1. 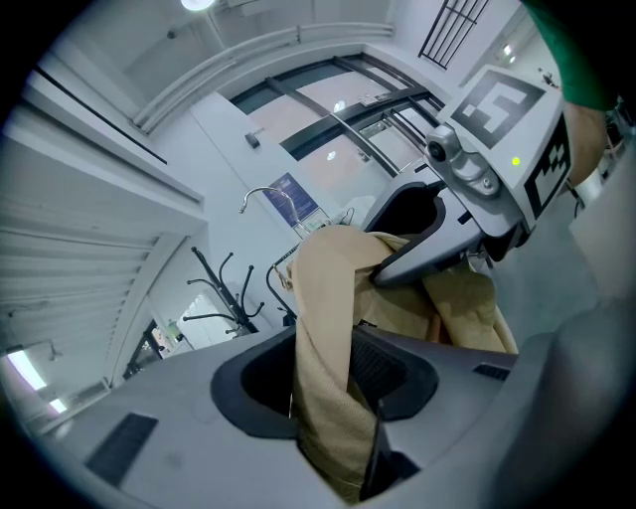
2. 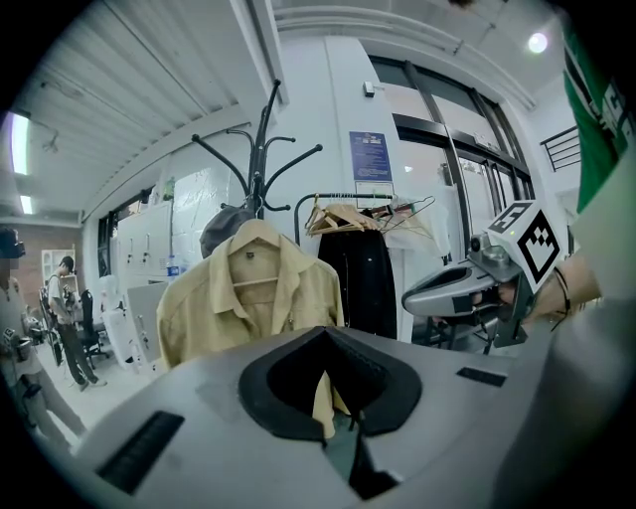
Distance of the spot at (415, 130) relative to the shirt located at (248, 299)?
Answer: approx. 7.2 feet
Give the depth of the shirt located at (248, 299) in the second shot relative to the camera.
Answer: approx. 1.1 feet
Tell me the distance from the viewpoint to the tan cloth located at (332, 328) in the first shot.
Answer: approx. 0.3 feet
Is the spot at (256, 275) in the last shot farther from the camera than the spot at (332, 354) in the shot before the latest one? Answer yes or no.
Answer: yes
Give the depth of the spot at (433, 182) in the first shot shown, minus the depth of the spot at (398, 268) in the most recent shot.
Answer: -3.1 feet
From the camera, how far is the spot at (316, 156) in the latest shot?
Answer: approx. 3.4 feet
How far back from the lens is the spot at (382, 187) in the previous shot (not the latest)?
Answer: approx. 5.4 feet
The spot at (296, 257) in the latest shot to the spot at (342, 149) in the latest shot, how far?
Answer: approx. 3.5 feet
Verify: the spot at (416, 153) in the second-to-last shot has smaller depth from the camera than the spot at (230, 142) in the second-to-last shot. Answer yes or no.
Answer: no
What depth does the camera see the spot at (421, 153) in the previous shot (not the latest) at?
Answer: approx. 5.6 feet
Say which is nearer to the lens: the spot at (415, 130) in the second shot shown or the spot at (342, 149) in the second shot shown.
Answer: the spot at (342, 149) in the second shot shown
